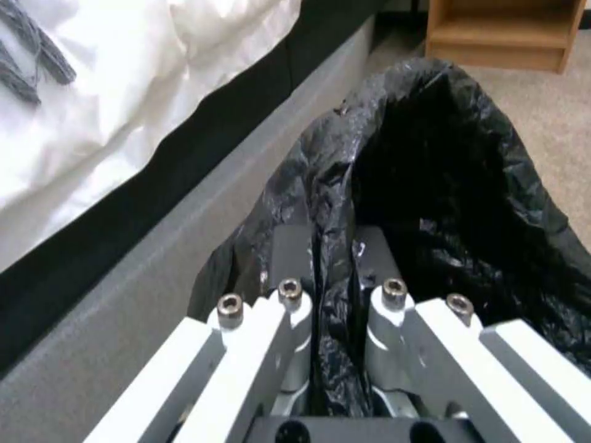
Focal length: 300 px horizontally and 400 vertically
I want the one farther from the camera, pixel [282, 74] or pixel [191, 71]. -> Pixel [282, 74].
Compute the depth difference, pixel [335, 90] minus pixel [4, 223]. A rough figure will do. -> 48 centimeters.
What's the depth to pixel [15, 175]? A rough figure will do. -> 23 centimeters.
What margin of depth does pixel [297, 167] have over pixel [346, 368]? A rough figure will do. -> 5 centimeters.
